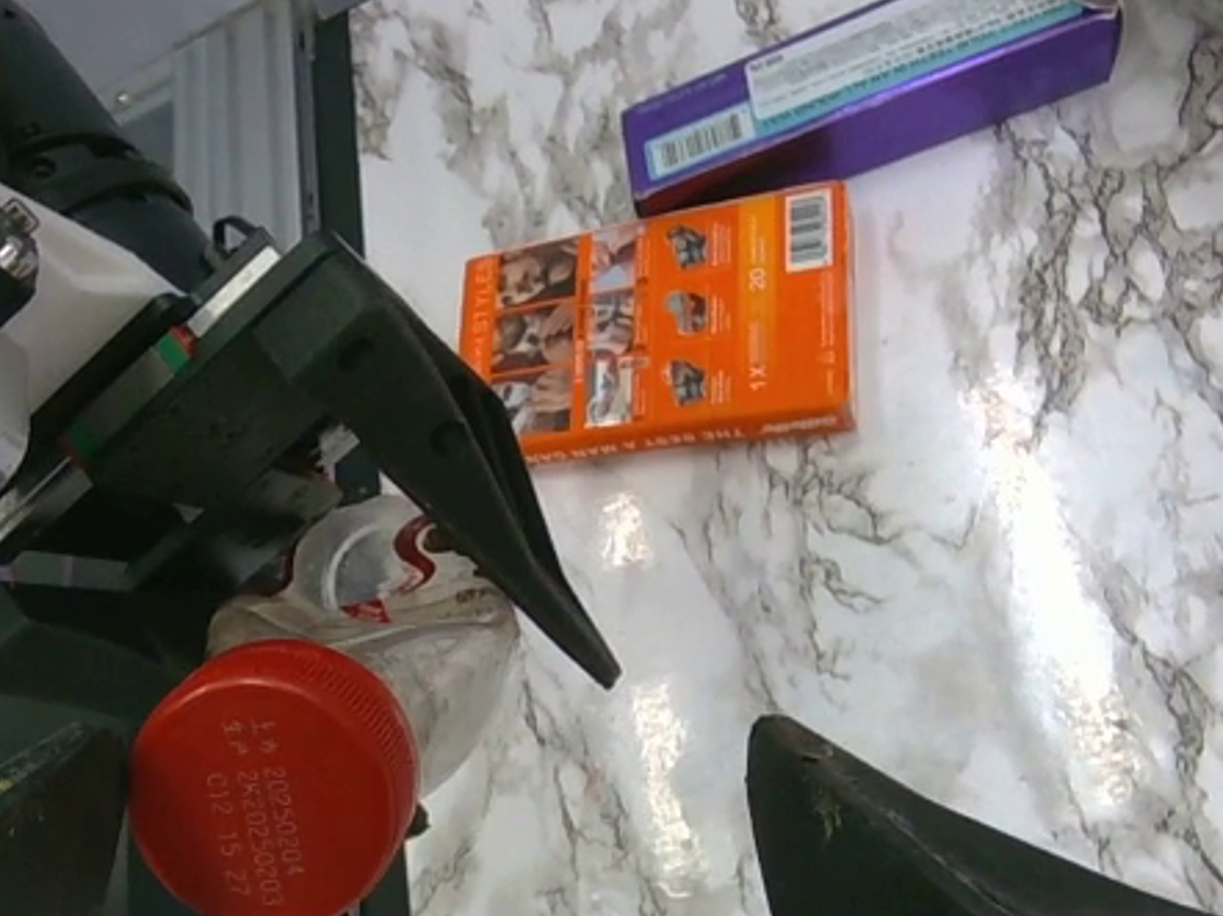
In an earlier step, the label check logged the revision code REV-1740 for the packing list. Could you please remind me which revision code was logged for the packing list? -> REV-1740
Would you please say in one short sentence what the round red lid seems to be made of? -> It seems to be made of plastic.
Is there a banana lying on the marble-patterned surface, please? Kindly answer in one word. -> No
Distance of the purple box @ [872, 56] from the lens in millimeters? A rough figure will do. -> 430 millimetres
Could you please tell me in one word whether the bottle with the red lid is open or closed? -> Closed
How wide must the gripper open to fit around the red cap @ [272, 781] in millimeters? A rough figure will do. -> 42 millimetres
